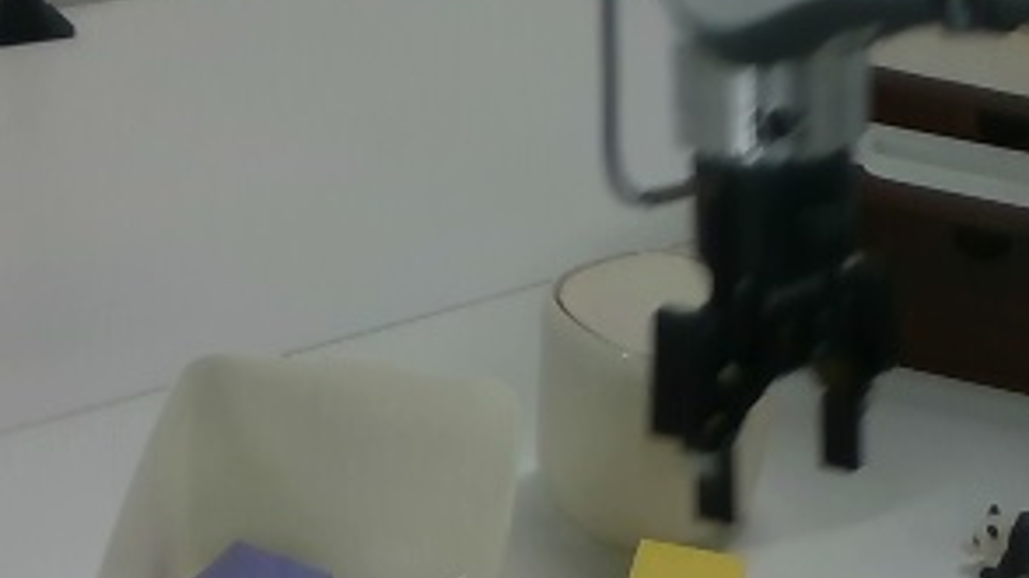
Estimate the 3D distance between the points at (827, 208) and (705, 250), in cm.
5.9
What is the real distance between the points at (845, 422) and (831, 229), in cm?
12.3
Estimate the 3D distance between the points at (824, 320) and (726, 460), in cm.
8.0
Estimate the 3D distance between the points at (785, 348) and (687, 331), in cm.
5.6
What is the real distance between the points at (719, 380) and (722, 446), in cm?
3.0
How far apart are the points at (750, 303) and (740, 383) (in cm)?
3.6
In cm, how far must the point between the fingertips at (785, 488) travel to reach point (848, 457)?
4.3
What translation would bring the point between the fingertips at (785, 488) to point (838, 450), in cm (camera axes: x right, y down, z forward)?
2.8, -1.8, 2.7
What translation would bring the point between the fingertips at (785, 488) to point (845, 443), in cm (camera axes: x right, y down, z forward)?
3.1, -2.2, 2.3
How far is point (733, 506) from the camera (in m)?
0.972
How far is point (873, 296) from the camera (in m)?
1.016
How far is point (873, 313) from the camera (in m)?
1.023
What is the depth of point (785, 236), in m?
0.938
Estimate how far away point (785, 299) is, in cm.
97.2
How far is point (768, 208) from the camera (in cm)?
93.4
